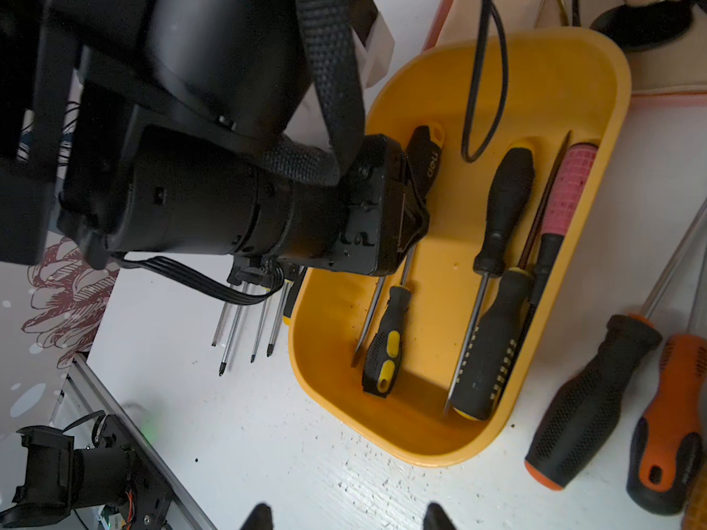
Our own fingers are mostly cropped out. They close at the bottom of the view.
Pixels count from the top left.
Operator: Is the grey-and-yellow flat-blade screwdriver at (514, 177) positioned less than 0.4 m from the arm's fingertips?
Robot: Yes.
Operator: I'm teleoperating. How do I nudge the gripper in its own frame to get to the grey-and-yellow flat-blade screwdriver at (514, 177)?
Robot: 0.112 m to the right, 0.057 m up and 0.190 m forward.
